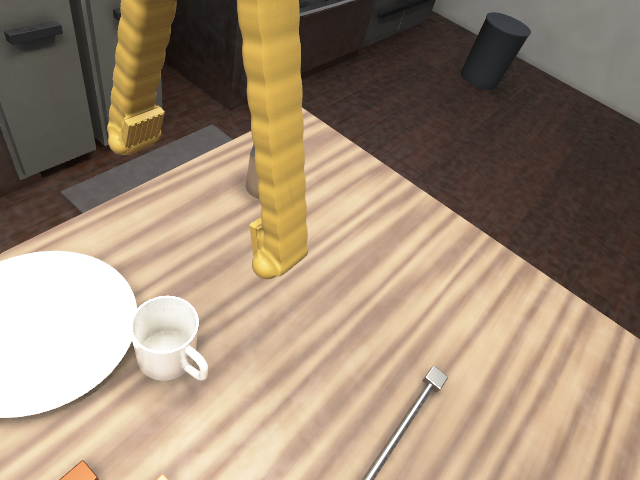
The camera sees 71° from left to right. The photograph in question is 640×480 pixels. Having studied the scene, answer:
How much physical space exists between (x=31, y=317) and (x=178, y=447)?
0.288 metres

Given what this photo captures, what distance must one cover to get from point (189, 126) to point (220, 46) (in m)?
0.420

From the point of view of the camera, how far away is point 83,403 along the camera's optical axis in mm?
594

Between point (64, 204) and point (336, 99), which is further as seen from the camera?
point (336, 99)

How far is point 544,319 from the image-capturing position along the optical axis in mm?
878

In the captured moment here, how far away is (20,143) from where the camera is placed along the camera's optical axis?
1605 mm

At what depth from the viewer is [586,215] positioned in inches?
100.15

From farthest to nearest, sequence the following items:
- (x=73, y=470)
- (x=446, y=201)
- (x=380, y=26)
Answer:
1. (x=380, y=26)
2. (x=446, y=201)
3. (x=73, y=470)

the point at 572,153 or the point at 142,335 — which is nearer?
the point at 142,335

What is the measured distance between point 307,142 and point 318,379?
587 mm

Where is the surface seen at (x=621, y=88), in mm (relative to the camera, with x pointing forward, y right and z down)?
(3469, 2346, -1179)

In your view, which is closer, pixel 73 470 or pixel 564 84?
pixel 73 470

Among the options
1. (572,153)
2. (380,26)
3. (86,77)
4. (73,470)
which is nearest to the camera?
(73,470)

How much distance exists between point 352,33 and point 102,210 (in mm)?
2462

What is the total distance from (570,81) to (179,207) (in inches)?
151.65

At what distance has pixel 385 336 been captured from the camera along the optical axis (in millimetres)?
769

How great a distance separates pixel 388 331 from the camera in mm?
777

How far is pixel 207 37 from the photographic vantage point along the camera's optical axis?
222.6 cm

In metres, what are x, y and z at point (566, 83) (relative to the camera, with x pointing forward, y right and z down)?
(3.685, 2.037, -1.293)

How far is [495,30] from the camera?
2984 millimetres

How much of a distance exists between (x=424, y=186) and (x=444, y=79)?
127.5 cm

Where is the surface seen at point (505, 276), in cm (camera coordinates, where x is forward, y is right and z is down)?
(93.0, 38.7, 7.6)

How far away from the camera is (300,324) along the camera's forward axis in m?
0.746
